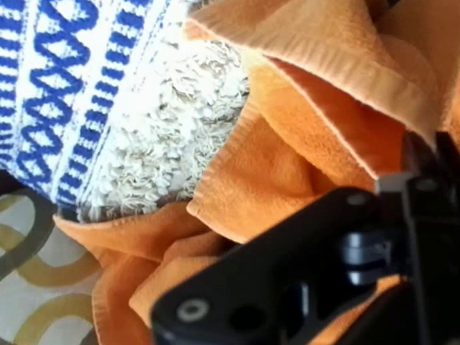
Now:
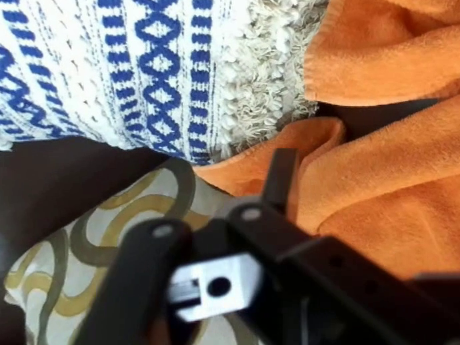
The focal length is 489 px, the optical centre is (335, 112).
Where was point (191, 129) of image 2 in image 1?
[63, 179]
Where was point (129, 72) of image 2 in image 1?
[11, 109]
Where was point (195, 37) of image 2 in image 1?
[95, 99]
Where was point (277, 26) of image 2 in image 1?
[186, 116]
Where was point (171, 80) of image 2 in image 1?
[56, 128]
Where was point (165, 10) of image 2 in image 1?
[69, 68]
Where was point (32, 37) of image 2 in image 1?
out of view
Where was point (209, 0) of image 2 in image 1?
[121, 73]
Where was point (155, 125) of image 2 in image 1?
[25, 162]
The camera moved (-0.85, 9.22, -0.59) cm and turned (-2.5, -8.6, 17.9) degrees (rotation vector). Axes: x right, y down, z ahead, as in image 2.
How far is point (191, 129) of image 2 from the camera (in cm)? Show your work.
In image 1: (63, 179)
Lens distortion: small
Without the rotation = (63, 179) rotated by (2.5, 8.6, -17.9) degrees = (180, 218)
Parallax in y = 218 - 129 = 89 px
Pixels from centre = 218 - 112 = 106 px
Depth = (focal length · move down - pixels from centre · move ahead) / parallax = (489 · 9.22 - 106 · (-0.59)) / 89 = (4508.58 - (-62.54)) / 89 = 4571.12 / 89 = 51.4 cm
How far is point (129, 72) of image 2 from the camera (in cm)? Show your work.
In image 1: (11, 109)
Lens distortion: small
Without the rotation = (11, 109) rotated by (2.5, 8.6, -17.9) degrees = (117, 170)
Parallax in y = 170 - 72 = 98 px
Pixels from centre = 170 - 112 = 58 px
Depth = (focal length · move down - pixels from centre · move ahead) / parallax = (489 · 9.22 - 58 · (-0.59)) / 98 = (4508.58 - (-34.22)) / 98 = 4542.8 / 98 = 46.4 cm
